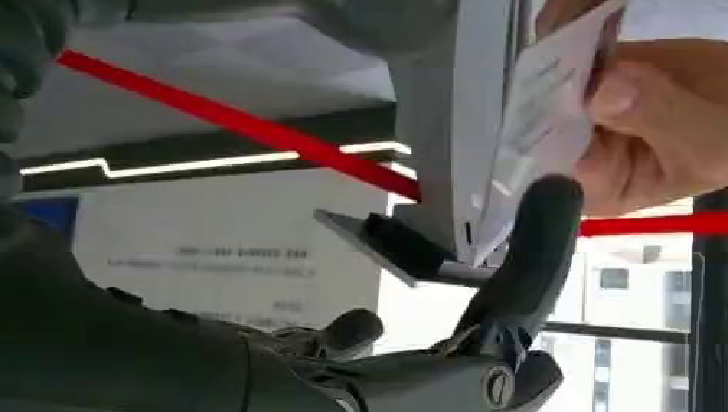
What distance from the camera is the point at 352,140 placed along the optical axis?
3.614 m

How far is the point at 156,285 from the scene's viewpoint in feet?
14.238

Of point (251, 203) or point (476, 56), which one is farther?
point (251, 203)

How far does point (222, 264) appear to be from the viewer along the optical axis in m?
4.001

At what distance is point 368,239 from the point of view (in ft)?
4.078

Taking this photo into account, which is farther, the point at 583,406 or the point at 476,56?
the point at 583,406

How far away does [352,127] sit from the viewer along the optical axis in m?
3.629

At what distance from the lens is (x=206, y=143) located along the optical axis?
4435 millimetres

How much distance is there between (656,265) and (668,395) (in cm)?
72.0

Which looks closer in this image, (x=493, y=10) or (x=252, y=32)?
(x=493, y=10)

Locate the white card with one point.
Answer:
(541,121)

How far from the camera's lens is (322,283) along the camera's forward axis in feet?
11.357

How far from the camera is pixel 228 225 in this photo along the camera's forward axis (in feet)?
13.430

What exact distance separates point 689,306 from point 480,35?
8.256ft

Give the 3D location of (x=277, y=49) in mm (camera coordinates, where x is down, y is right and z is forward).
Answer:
(-714, -381, 2922)

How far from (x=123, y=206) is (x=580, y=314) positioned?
3.361m

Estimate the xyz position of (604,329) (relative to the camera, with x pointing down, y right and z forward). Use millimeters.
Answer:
(724, 1414, 3502)

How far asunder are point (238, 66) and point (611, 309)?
8.062 ft
